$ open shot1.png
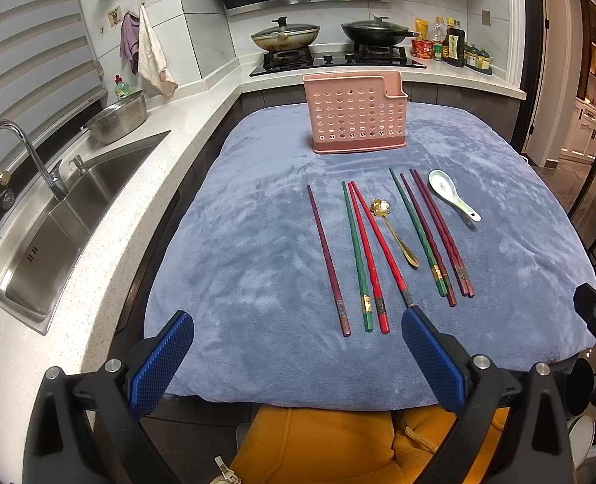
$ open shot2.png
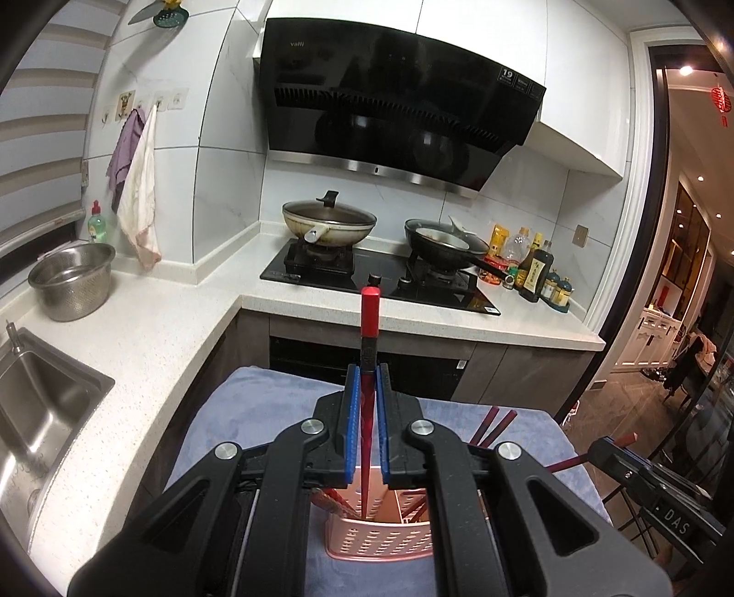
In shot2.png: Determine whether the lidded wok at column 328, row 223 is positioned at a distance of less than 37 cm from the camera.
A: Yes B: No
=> B
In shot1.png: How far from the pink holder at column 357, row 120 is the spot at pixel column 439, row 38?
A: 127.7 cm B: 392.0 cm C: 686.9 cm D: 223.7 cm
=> A
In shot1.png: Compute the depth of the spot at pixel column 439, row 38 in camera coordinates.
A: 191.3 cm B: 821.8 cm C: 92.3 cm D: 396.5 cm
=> C
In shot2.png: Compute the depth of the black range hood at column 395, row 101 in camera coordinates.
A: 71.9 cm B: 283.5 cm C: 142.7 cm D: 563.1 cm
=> A
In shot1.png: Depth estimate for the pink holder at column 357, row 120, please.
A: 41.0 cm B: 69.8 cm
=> A
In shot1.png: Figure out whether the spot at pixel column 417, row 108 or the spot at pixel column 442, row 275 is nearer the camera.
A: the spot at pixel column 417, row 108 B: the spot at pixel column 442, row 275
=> B
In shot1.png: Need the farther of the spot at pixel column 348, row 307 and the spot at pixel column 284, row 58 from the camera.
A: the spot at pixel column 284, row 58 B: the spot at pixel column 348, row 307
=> A
